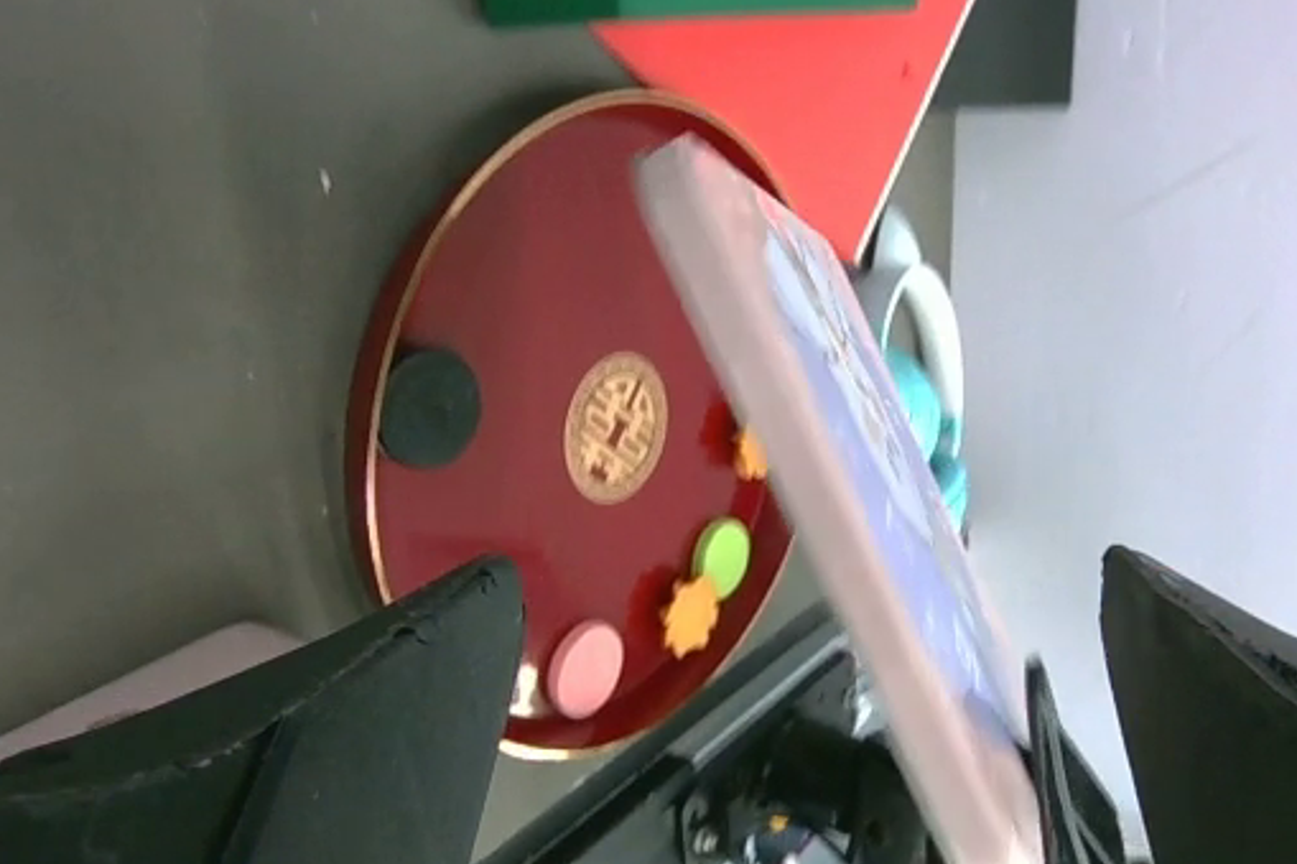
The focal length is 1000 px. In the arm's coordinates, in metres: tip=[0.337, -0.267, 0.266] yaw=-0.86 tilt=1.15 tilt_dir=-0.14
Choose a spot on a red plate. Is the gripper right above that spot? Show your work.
Red plate: at (536, 279)
Spot straight below the gripper: (56, 415)
Gap right in the image ≈ 0.178 m
Gap up in the image ≈ 0.027 m
Image right, in the arm's axes = (cos(yaw), sin(yaw)) = (cos(-0.86), sin(-0.86)) = (0.652, -0.758)
Image up, in the arm's axes = (-sin(yaw), cos(yaw)) = (0.758, 0.652)
Move = gap right * image right + gap up * image up = 0.178 * (0.652, -0.758) + 0.027 * (0.758, 0.652) = (0.137, -0.117) m
Goal = tip + move = (0.337, -0.267) + (0.137, -0.117) = (0.474, -0.384) m
Length of the move = sqrt(0.137^2 + (-0.117)^2) = 0.180 m
Lined up (within 0.02 m)? 0.180 >= 0.02, so no
